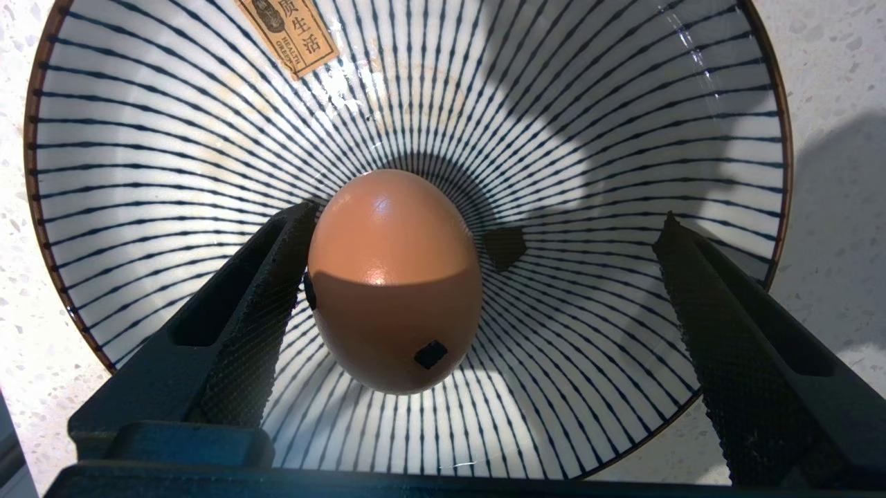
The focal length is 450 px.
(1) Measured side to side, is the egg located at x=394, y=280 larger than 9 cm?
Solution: no
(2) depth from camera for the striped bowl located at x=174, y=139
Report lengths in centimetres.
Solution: 11.7 cm
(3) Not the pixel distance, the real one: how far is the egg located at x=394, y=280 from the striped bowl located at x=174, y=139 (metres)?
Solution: 0.074 m
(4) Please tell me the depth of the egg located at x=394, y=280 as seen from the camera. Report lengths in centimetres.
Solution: 9.4 cm
